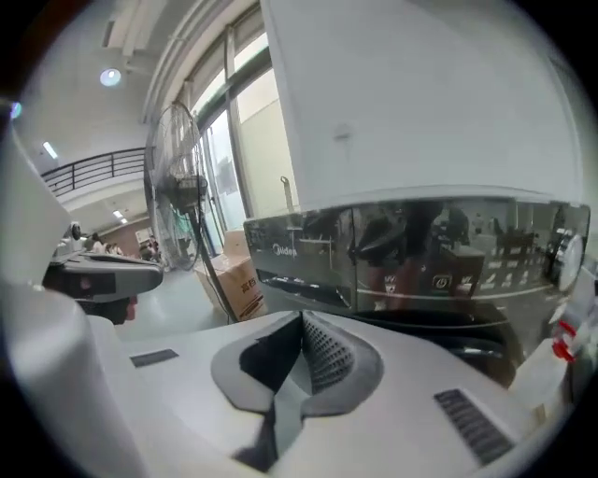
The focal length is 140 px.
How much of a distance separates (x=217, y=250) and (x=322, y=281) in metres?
3.31

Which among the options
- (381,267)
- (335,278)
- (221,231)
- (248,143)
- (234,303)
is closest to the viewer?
(381,267)

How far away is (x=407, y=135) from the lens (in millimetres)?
578

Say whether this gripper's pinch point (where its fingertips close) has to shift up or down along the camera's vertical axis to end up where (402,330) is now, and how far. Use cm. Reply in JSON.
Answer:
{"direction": "down", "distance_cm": 5.8}

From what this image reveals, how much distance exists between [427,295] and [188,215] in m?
0.90

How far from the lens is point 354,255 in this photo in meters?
0.15

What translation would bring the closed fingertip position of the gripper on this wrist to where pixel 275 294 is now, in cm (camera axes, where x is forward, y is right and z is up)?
(15.6, -4.7, -5.5)

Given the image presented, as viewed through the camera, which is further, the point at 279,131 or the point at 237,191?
the point at 237,191

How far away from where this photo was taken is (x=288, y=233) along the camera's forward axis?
195 millimetres

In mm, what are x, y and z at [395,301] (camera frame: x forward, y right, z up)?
(132, 102, -68)

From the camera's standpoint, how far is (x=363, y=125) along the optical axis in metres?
0.68

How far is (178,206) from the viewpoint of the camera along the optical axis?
0.56m

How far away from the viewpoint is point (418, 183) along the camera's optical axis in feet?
2.11

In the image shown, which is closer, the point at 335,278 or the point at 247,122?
the point at 335,278

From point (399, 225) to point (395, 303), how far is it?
0.09 metres

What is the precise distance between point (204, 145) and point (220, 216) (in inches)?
53.53

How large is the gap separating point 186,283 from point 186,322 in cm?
115.7

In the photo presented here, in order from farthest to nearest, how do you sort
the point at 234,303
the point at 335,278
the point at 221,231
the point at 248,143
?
the point at 221,231
the point at 248,143
the point at 234,303
the point at 335,278

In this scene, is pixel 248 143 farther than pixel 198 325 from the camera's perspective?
Yes

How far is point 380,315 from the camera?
0.15 metres

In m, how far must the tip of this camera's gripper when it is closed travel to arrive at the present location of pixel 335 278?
0.08

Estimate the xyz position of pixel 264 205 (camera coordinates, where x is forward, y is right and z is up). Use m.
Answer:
(1.705, -0.474, 0.417)

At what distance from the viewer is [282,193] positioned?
1507 mm

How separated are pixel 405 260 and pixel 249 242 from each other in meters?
0.25

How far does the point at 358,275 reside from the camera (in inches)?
5.93

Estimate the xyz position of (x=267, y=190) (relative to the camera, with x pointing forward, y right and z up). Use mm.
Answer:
(1604, -418, 575)

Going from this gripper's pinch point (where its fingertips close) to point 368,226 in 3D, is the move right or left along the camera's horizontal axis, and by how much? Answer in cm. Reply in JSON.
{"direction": "right", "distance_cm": 7.1}
